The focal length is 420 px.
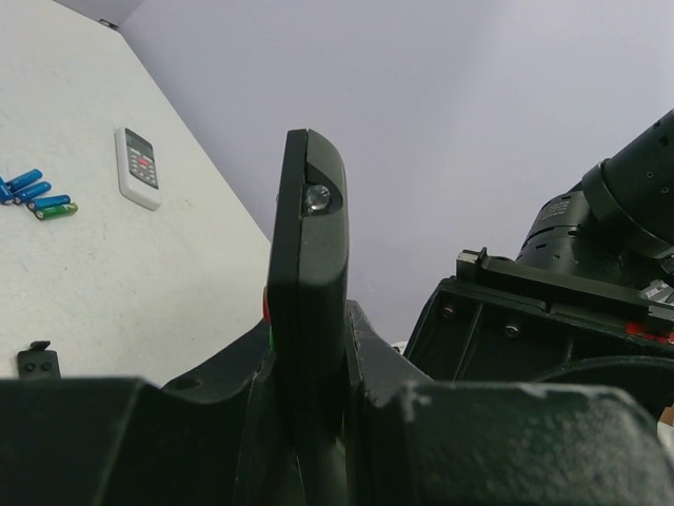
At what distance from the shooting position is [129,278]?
0.43m

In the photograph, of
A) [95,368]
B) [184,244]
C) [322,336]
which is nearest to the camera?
[322,336]

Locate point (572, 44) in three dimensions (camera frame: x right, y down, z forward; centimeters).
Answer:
(40.0, -35.8, 68.9)

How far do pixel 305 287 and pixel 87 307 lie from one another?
372 mm

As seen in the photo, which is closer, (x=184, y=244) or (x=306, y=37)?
(x=184, y=244)

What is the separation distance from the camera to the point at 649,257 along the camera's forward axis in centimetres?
23.8

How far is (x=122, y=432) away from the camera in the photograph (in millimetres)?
32

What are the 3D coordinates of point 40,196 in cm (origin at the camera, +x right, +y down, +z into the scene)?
(-28.2, -5.9, 39.3)

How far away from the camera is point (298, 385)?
8.5 cm

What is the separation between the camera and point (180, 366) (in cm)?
42.3

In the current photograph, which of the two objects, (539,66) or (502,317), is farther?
(539,66)

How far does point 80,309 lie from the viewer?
0.36 meters

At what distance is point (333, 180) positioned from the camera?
86mm

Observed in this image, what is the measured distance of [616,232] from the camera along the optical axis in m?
0.22

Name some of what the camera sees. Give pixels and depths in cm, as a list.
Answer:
- small black cover [37,364]: 29.8 cm
- long black remote control [306,242]: 7.4 cm
- blue cells [27,192]: 37.1 cm

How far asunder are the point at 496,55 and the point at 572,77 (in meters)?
0.13

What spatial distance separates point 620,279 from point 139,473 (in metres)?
0.25
